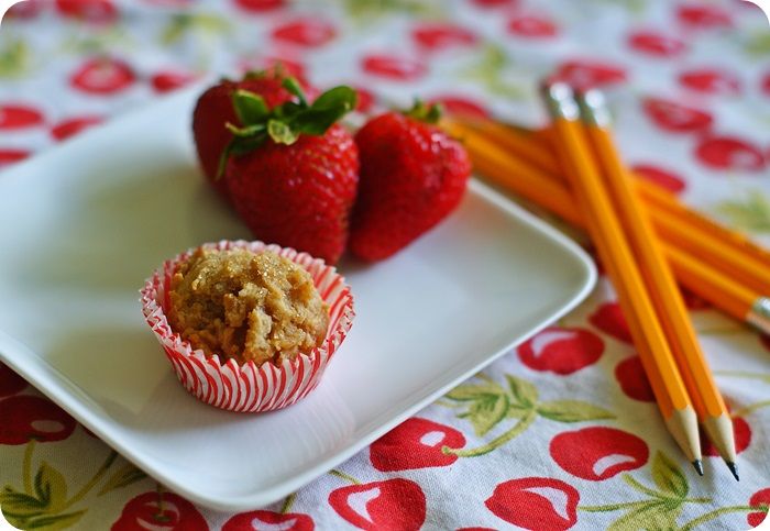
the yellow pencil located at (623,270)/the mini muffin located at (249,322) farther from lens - the yellow pencil
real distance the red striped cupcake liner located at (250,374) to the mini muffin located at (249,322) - 0.5 in
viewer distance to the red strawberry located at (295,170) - 16.0 in
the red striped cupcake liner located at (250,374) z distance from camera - 14.4 in
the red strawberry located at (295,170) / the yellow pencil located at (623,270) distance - 3.9 in
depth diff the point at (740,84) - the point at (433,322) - 5.5 in
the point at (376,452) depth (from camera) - 14.9 in
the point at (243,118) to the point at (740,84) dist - 8.8 in
